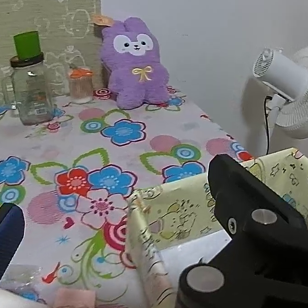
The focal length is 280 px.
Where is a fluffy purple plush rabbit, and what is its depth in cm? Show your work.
Position in the image: (135, 68)
Endpoints: (106, 71), (160, 57)
Apparent span = √((160 − 106)² + (71 − 57)²) = 56 px
True span ≈ 12.3 cm
Distance from the camera = focal length × true span / apparent span = 280 × 12.3 / 56 = 61.5 cm
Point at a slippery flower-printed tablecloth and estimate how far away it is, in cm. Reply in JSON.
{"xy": [51, 167], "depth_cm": 42.9}
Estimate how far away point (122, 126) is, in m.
0.536
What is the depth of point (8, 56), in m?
0.610
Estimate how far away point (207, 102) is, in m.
0.842
